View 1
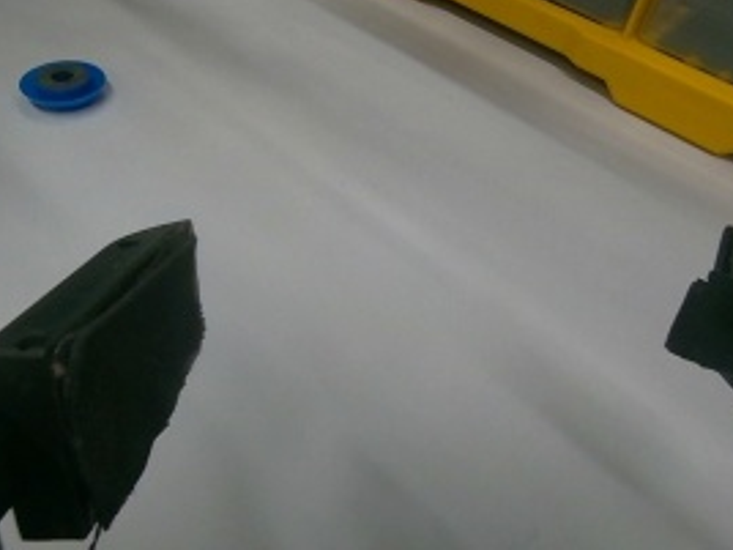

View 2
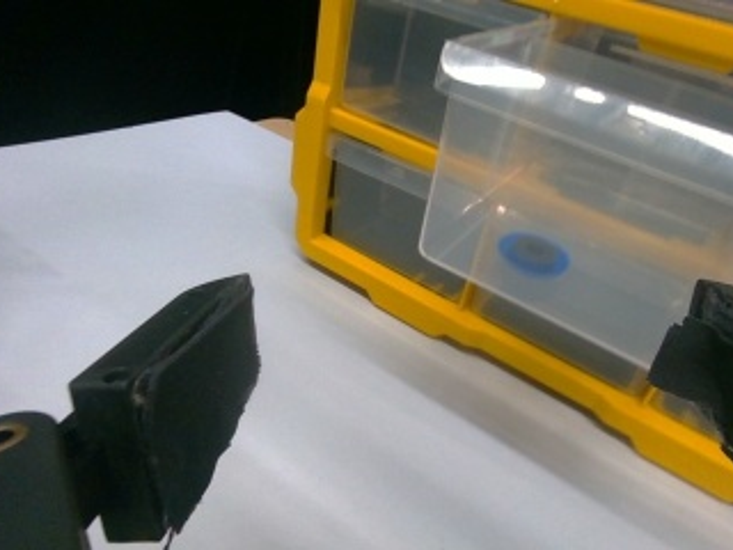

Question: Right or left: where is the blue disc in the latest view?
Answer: right

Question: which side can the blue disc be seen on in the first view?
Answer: left

